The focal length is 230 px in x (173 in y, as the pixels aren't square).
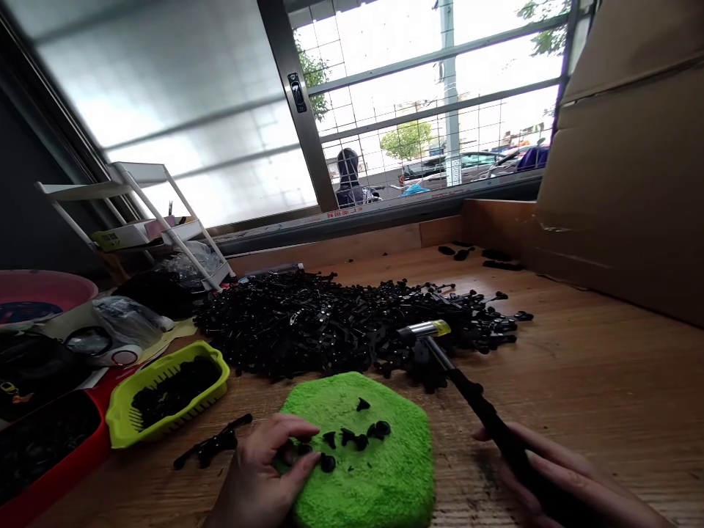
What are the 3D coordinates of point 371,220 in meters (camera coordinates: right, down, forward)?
(0.065, -0.212, 0.885)

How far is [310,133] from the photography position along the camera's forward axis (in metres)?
0.694

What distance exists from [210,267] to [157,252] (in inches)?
15.46

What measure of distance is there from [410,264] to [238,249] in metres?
0.638

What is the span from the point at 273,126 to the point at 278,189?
24.6 centimetres

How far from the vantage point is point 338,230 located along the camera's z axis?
0.883m

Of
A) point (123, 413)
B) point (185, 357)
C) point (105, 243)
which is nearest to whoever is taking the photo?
point (123, 413)

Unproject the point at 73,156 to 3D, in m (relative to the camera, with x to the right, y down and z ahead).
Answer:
(-0.887, -0.465, 0.568)

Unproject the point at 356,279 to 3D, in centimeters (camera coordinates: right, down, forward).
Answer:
(0.8, 6.6, 73.8)

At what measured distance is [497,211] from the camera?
30.47 inches

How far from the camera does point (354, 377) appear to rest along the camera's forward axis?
1.148ft

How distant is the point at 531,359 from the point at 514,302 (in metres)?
0.155

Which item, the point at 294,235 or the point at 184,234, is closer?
the point at 184,234

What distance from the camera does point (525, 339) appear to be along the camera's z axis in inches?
17.50

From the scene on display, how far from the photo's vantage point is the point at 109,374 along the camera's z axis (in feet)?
1.362

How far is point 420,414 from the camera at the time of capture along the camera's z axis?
11.58 inches

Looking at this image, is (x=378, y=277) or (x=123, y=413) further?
(x=378, y=277)

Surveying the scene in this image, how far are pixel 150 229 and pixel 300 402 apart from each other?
664mm

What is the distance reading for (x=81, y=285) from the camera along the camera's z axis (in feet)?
1.975

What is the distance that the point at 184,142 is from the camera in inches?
27.88

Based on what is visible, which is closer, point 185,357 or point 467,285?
point 185,357

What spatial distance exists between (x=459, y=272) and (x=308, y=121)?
0.727 metres

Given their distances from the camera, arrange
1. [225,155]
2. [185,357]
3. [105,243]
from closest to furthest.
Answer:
[185,357] → [105,243] → [225,155]
